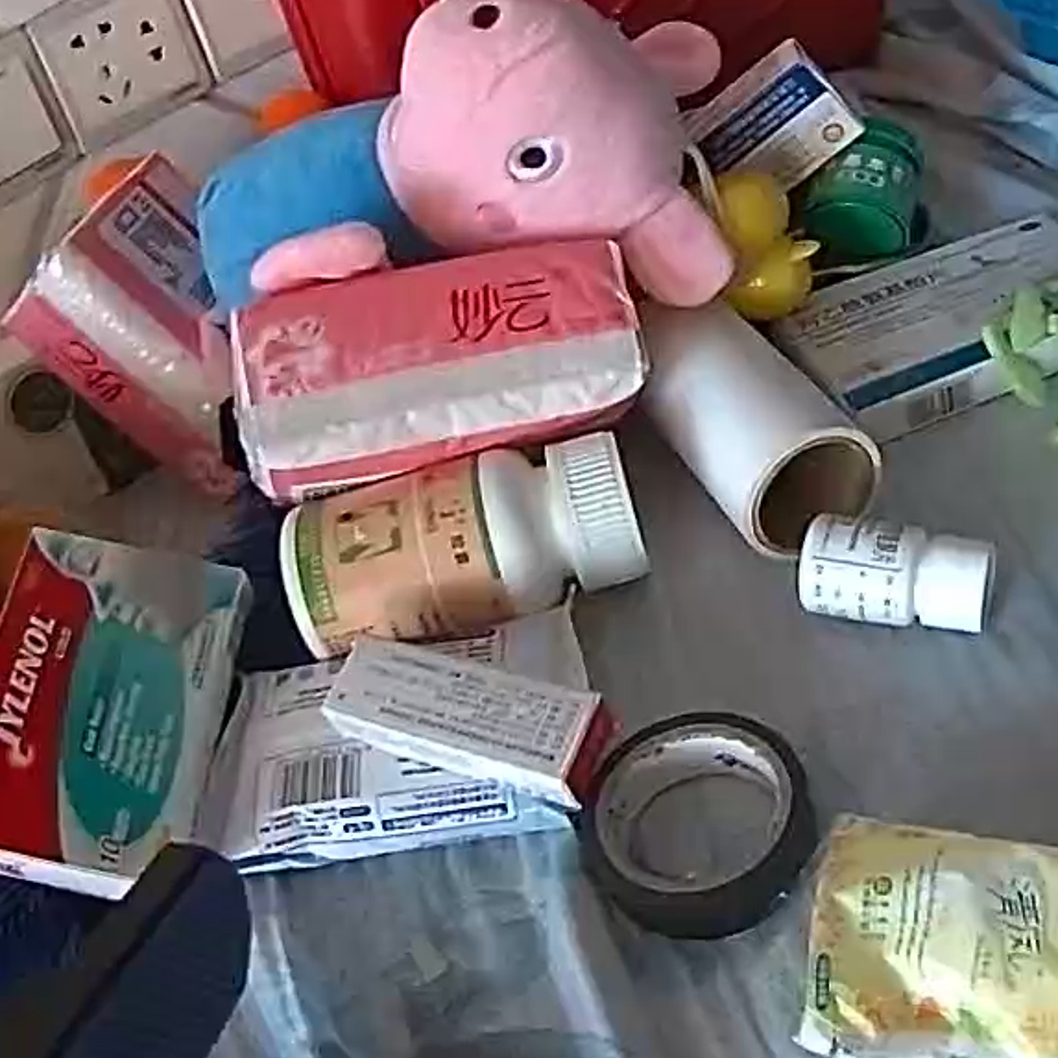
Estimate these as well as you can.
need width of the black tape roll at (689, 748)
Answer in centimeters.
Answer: That'd be about 5.6 centimeters.
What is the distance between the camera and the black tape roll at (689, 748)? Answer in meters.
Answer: 0.281 meters.
